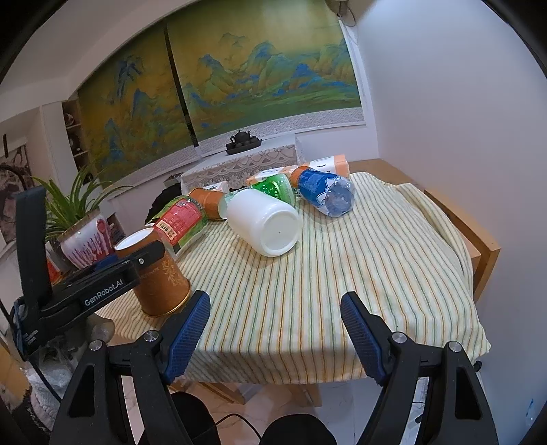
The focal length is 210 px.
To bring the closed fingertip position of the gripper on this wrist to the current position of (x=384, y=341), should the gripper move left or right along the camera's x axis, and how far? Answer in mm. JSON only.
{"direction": "right", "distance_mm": 44}

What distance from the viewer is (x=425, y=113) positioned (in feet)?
2.441

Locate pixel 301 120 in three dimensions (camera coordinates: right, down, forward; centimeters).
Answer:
(22.4, -96.7, 155.1)

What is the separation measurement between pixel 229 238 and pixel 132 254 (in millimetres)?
205

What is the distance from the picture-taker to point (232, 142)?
4.232 feet

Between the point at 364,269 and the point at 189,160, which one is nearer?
the point at 364,269

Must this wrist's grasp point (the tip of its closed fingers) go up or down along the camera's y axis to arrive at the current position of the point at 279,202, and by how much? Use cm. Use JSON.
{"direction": "up", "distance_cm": 7.9}

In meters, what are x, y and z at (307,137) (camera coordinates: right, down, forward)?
(0.274, -0.835, 1.626)

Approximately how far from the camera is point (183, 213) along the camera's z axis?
322 millimetres

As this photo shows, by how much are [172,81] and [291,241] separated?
2023mm

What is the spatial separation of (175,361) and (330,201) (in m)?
0.284

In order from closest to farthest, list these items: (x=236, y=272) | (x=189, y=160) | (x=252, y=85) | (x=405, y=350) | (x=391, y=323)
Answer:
(x=405, y=350) < (x=391, y=323) < (x=236, y=272) < (x=252, y=85) < (x=189, y=160)

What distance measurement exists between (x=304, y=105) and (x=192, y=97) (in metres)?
0.988

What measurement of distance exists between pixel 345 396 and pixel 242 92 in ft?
6.851

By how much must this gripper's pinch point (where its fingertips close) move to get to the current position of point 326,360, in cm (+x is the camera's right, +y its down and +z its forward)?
(4.6, 7.5, 3.4)

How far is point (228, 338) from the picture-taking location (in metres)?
0.183

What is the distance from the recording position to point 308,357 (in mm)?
162

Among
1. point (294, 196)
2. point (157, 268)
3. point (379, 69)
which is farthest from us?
point (379, 69)

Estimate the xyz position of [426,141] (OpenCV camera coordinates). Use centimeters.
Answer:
(82.2, -51.9, 83.5)

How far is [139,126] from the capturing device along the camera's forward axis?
5.224 ft

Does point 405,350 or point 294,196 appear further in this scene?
point 294,196

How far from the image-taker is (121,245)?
7.10 inches

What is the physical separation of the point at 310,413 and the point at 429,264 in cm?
78.2

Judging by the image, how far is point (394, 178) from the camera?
118.9cm

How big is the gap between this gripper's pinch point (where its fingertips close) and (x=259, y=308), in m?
0.089

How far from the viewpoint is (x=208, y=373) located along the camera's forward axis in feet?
0.675

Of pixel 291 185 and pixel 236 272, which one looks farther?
pixel 291 185
